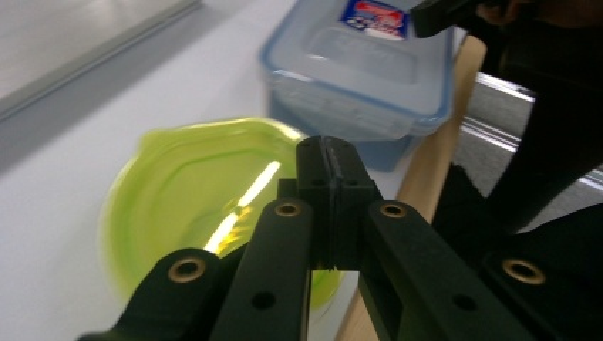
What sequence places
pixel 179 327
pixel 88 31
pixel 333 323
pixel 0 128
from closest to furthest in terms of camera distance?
pixel 179 327
pixel 333 323
pixel 0 128
pixel 88 31

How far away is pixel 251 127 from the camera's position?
6.36 inches

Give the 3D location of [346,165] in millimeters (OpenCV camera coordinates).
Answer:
(14, -2, 98)

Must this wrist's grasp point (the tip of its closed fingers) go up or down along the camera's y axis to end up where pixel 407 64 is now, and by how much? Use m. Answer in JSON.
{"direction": "up", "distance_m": 0.076}

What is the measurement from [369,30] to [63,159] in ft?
0.782

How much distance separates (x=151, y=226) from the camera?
12.5 cm

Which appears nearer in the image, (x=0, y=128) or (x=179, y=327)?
(x=179, y=327)

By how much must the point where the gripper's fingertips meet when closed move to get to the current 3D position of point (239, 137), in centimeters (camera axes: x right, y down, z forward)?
(-4.2, -2.0, 5.1)

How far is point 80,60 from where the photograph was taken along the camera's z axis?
0.834 ft

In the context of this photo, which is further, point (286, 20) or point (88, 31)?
point (88, 31)

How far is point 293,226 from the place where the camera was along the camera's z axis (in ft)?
0.235

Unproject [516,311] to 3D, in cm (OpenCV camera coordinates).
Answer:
(3.7, 2.4, 5.3)

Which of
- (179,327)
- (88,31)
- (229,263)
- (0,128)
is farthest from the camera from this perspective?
(88,31)

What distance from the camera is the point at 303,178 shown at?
91mm

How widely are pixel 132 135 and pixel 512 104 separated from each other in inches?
53.32

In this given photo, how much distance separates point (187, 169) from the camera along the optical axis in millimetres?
150

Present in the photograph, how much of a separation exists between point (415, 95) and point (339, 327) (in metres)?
0.146

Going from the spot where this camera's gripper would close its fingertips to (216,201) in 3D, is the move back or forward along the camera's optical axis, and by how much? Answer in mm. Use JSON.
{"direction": "forward", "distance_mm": 32}

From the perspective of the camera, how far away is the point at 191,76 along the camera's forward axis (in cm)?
27.7

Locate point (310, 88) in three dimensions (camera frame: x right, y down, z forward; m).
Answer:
(0.006, -0.051, 0.190)

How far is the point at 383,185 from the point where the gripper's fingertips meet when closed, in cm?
13.0

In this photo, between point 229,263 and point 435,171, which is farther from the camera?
point 435,171

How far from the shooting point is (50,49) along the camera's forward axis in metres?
0.255

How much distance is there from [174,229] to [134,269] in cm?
2.2

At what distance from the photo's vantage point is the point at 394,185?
23.2 cm

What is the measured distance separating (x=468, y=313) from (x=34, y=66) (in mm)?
322

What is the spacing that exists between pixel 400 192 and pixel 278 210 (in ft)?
0.565
